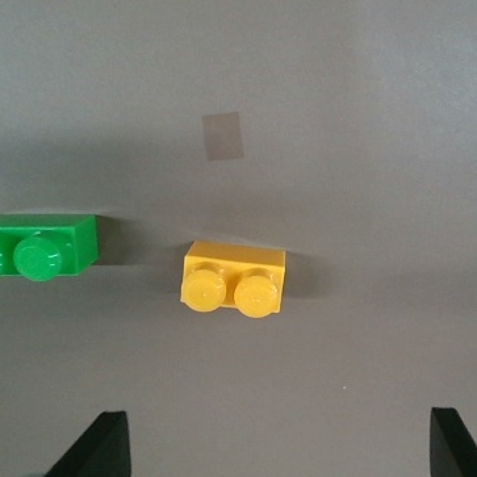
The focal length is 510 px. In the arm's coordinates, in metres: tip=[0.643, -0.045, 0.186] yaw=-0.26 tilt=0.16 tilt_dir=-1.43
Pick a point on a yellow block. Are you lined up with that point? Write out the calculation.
Yellow block: at (235, 276)
Where the gripper would land: (281, 267)
Gap right in the picture: about -0.028 m
Gap up in the picture: about -0.003 m
Picture right, in the arm's axes = (cos(yaw), sin(yaw)) = (cos(-0.26), sin(-0.26)) = (0.966, -0.257)
Picture up, in the arm's axes = (-sin(yaw), cos(yaw)) = (0.257, 0.966)
Move = gap right * picture right + gap up * picture up = -0.028 * (0.966, -0.257) + (-0.003) * (0.257, 0.966) = (-0.028, 0.004) m
Target = tip + move = (0.643, -0.045) + (-0.028, 0.004) = (0.615, -0.041) m
Length of the move = sqrt((-0.028)^2 + 0.004^2) = 0.028 m
Lined up (within 0.02 m)? 0.028 >= 0.02, so no
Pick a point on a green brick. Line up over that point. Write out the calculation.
Green brick: at (40, 247)
Where the gripper would land: (281, 267)
Gap right in the picture: about -0.134 m
Gap up in the picture: about 0.024 m
Picture right, in the arm's axes = (cos(yaw), sin(yaw)) = (cos(-0.26), sin(-0.26)) = (0.966, -0.257)
Picture up, in the arm's axes = (-sin(yaw), cos(yaw)) = (0.257, 0.966)
Move = gap right * picture right + gap up * picture up = -0.134 * (0.966, -0.257) + 0.024 * (0.257, 0.966) = (-0.123, 0.058) m
Target = tip + move = (0.643, -0.045) + (-0.123, 0.058) = (0.520, 0.013) m
Length of the move = sqrt((-0.123)^2 + 0.058^2) = 0.136 m
Lined up to begin with (within 0.02 m)? 0.136 >= 0.02, so no
